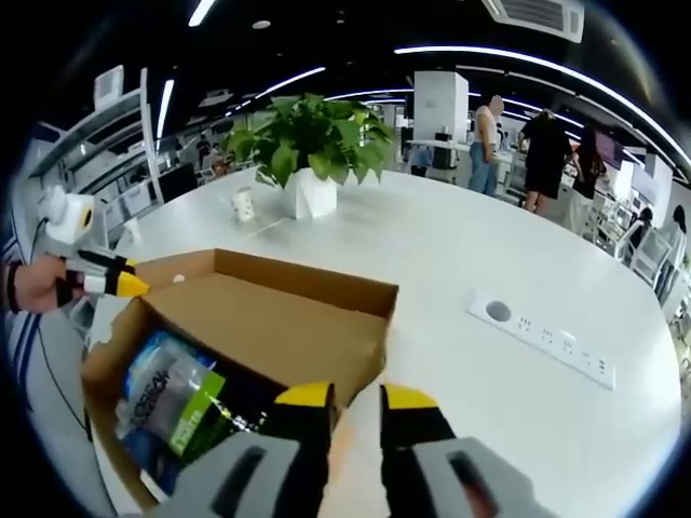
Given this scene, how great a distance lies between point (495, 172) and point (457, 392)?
278.5 centimetres

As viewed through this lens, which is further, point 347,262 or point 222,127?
point 222,127

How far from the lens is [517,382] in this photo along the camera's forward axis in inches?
7.35

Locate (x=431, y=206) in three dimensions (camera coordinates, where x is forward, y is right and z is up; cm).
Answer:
(58.3, 21.2, 19.6)

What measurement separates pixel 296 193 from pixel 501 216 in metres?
0.565

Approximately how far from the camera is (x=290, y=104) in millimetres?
299

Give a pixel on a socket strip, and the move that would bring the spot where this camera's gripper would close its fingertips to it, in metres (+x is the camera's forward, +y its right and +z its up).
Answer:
[544, 335], offset (0.101, 0.256, -0.026)

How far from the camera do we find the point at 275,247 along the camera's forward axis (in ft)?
1.403

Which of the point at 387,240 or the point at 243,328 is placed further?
the point at 387,240

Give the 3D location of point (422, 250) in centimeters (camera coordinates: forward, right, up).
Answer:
(40.0, 12.4, 4.8)

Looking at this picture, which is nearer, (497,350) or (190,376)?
(190,376)

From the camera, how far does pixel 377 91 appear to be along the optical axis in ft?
14.585

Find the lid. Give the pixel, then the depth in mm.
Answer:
[271, 324], 202 mm

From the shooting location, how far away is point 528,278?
1.065ft

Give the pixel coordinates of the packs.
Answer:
(161, 389)

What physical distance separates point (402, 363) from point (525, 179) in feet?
9.055

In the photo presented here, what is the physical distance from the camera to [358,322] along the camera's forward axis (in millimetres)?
238

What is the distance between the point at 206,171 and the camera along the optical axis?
12.161ft

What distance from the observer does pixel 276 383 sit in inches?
4.93

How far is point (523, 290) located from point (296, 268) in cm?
35.6
